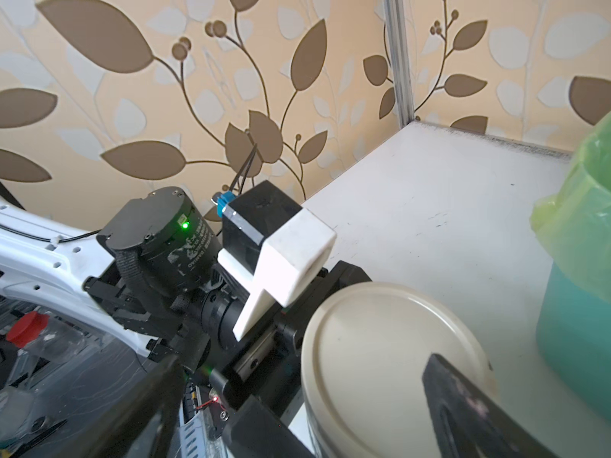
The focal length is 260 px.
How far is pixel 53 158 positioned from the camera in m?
0.47

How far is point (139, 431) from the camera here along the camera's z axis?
78 mm

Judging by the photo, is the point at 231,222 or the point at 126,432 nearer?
the point at 126,432

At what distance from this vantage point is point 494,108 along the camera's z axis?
0.60m

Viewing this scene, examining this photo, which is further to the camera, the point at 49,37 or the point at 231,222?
the point at 49,37

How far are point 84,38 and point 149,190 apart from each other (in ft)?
0.89

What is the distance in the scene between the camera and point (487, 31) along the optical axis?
52.4cm

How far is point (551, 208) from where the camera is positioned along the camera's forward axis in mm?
187

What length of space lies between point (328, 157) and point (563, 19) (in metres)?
0.51

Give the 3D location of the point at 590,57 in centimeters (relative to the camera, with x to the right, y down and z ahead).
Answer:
(47.1, -26.6, 43.0)

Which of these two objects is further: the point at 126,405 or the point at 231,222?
the point at 231,222

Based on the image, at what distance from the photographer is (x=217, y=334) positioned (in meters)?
0.18

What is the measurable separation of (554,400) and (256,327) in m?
0.35

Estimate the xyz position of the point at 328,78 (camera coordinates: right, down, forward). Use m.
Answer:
(0.060, -0.364, 0.660)

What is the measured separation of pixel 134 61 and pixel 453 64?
0.70 m

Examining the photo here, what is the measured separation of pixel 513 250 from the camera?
1.366 ft

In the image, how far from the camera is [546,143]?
0.55 meters

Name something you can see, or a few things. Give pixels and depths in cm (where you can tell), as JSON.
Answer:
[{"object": "squat clear jar", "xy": [316, 428]}, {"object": "tabletop", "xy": [442, 199], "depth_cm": 53.8}]
